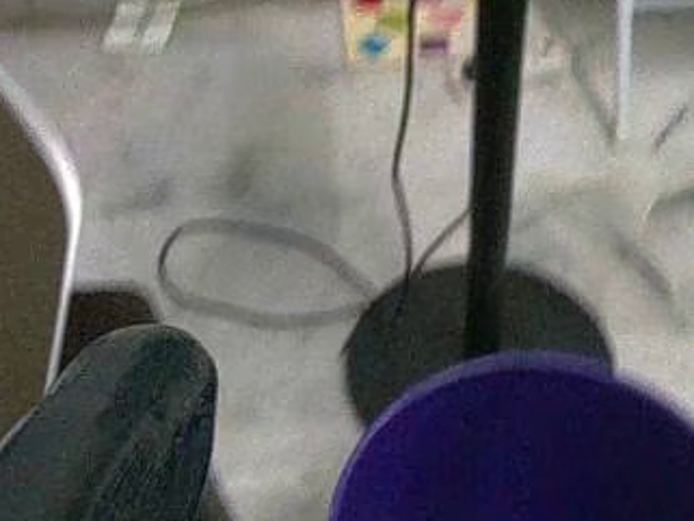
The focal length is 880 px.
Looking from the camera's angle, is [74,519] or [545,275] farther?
[545,275]

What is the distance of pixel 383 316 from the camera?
3.215 ft

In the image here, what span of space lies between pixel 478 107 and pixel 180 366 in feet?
2.089

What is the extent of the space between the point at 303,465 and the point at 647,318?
1.390ft

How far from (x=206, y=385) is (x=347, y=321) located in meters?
0.907

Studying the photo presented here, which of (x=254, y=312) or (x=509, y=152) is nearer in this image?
(x=509, y=152)

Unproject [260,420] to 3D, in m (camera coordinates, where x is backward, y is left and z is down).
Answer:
(-0.926, 0.090, 0.170)

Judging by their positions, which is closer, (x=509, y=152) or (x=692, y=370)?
(x=509, y=152)

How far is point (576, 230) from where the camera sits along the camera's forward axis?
1078 millimetres

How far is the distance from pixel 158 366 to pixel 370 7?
1375 mm

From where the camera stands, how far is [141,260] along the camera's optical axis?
107.7 cm

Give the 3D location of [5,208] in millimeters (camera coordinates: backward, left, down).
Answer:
(-345, 127, -18)

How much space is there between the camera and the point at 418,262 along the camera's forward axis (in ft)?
3.479

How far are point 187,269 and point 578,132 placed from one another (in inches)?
21.72

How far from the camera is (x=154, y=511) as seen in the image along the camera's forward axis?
8.2 cm

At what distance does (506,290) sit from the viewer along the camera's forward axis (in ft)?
3.245

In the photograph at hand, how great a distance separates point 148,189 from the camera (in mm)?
1156

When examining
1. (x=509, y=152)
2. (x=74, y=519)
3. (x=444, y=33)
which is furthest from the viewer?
(x=444, y=33)

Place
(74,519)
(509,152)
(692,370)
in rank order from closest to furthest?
(74,519) < (509,152) < (692,370)

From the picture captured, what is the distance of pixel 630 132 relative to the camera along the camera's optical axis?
3.909 ft

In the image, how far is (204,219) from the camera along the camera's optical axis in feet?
3.668

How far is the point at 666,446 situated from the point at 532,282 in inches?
16.87

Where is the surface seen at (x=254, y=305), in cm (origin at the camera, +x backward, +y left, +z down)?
(-102.3, 10.5, 5.4)
